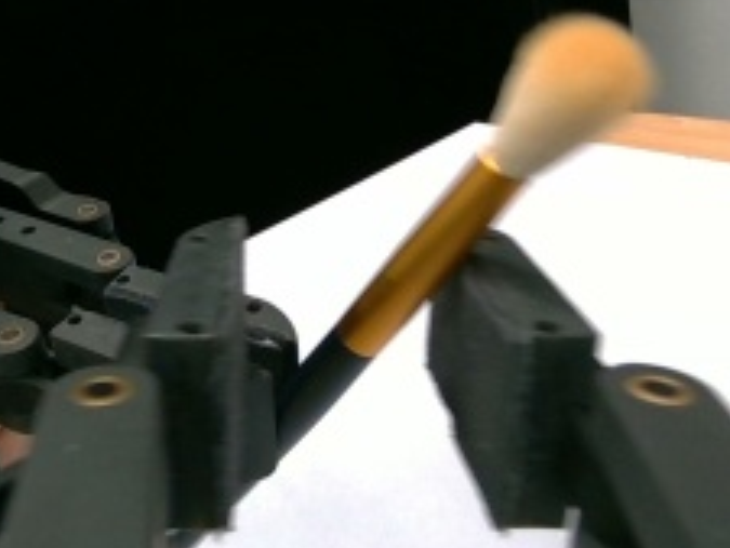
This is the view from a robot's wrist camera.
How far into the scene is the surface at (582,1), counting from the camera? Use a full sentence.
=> The surface at (582,1) has a depth from the camera of 1.458 meters.
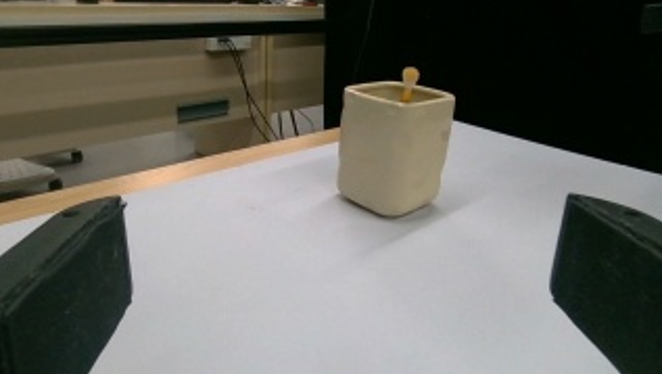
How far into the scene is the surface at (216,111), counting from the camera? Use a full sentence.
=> The surface at (216,111) has a depth from the camera of 1.668 meters.
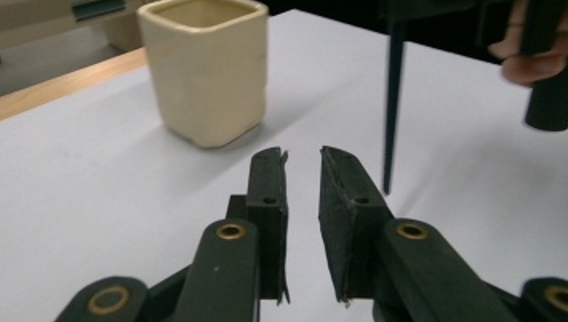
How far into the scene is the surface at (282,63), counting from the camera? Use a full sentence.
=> The surface at (282,63) has a depth from the camera of 0.446 meters.
